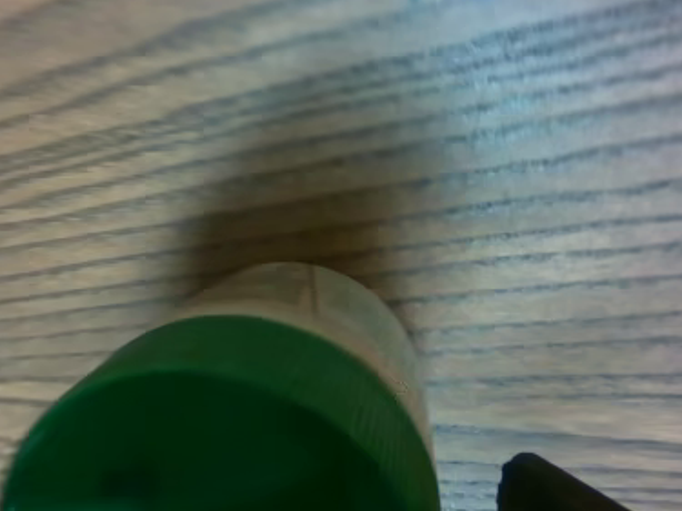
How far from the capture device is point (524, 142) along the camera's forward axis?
0.494 feet

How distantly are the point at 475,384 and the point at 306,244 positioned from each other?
0.06 m

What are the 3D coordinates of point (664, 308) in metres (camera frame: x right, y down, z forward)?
(0.077, 0.013, 0.154)

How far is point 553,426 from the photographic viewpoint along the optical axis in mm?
159

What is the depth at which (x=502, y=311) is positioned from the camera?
156 millimetres

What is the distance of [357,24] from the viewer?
0.491 ft

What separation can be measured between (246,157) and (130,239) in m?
0.04

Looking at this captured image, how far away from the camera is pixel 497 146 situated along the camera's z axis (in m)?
0.15

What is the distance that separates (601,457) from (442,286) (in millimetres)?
59

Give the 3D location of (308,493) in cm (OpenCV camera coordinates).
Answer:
(-0.4, 3.0, 7.3)

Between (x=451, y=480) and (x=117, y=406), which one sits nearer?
(x=117, y=406)

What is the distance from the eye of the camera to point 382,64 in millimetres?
150

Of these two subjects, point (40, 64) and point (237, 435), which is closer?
point (237, 435)

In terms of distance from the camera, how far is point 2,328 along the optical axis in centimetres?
16.6

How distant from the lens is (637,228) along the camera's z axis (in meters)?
0.15

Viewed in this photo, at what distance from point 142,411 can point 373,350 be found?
0.167 ft

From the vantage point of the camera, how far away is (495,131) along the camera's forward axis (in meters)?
0.15

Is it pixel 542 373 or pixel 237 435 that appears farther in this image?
pixel 542 373

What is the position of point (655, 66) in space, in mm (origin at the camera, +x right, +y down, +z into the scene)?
(71, -43, 147)

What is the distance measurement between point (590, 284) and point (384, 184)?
0.06 meters
